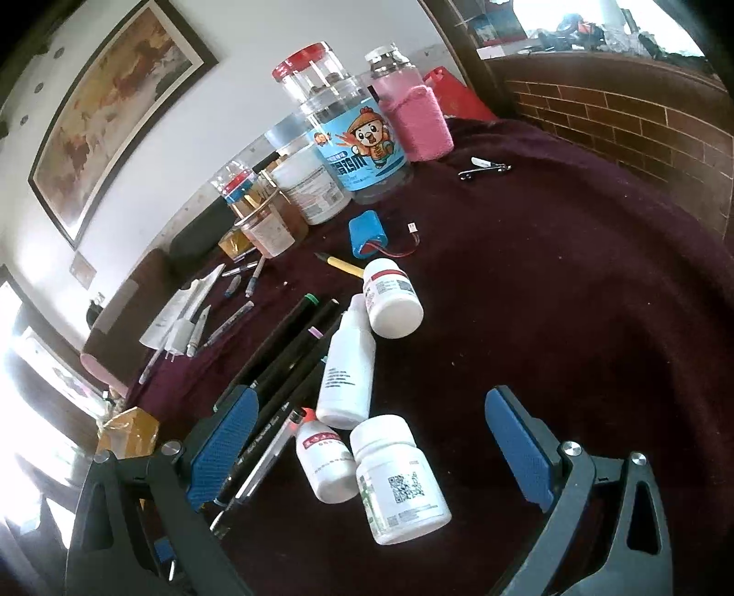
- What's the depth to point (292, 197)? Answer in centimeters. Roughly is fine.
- Somewhere near 37 centimeters.
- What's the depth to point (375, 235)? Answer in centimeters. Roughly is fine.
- Somewhere near 27 centimeters.
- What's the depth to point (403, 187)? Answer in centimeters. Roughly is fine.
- Somewhere near 33 centimeters.
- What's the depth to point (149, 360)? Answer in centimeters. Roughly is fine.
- Somewhere near 47 centimeters.
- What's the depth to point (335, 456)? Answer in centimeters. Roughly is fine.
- Somewhere near 13 centimeters.
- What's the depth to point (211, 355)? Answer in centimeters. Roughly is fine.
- Somewhere near 32 centimeters.
